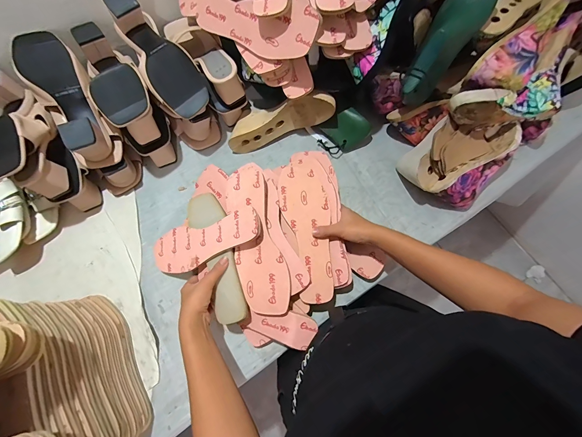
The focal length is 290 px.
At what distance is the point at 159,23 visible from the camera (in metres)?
0.604

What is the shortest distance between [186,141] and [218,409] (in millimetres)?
513

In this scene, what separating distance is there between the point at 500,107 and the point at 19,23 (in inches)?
33.38

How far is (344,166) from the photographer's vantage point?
0.620 metres

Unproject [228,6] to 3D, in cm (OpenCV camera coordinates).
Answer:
(-10.7, -36.6, 49.6)

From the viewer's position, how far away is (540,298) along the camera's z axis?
33.2cm

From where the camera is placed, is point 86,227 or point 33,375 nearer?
point 33,375

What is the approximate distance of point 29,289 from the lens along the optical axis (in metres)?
0.551

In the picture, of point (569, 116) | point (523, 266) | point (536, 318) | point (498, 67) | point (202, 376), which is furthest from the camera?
point (523, 266)

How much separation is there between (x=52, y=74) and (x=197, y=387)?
61.7 centimetres

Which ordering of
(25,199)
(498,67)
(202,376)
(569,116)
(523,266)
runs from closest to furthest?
1. (202,376)
2. (498,67)
3. (25,199)
4. (569,116)
5. (523,266)

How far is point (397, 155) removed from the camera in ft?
2.092

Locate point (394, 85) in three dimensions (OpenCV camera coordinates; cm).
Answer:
(20.2, -26.0, 56.1)

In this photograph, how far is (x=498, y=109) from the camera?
0.509m

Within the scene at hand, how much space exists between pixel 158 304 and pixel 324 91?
1.687ft

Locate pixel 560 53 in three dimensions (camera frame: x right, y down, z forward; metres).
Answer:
(0.537, -0.328, 0.572)

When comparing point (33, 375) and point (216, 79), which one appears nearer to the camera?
point (33, 375)

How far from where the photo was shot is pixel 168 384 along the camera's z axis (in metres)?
0.501

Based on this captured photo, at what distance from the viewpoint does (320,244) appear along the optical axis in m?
0.499

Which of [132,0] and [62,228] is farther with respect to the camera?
[62,228]

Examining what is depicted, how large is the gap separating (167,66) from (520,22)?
672mm

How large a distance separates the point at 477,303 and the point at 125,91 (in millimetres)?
637

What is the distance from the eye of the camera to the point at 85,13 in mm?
527
